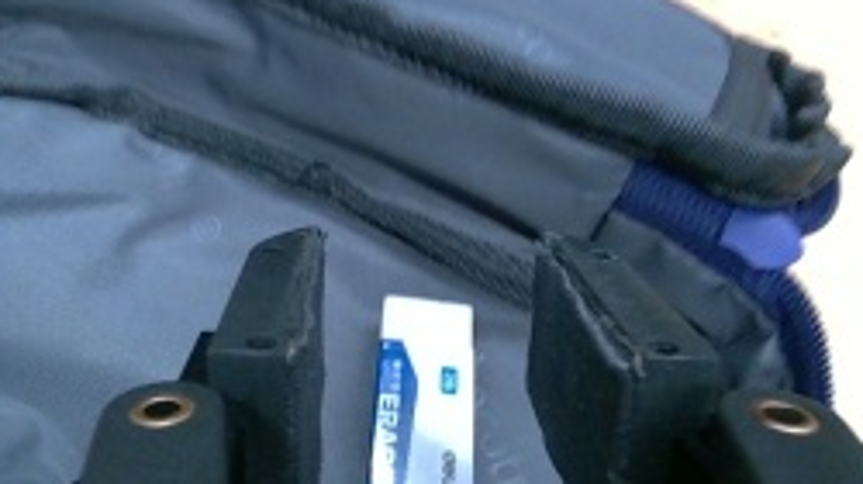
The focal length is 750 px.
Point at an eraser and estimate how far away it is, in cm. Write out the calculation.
Location: (422, 475)
Edges: (373, 416), (469, 425)
Apparent span = √((469 - 373)² + (425 - 416)²) = 96 px
True span ≈ 1.7 cm
Distance from the camera = focal length × true span / apparent span = 750 × 1.7 / 96 = 13.3 cm
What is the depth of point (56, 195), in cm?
16.0
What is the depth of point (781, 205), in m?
0.130
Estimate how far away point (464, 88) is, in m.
0.137
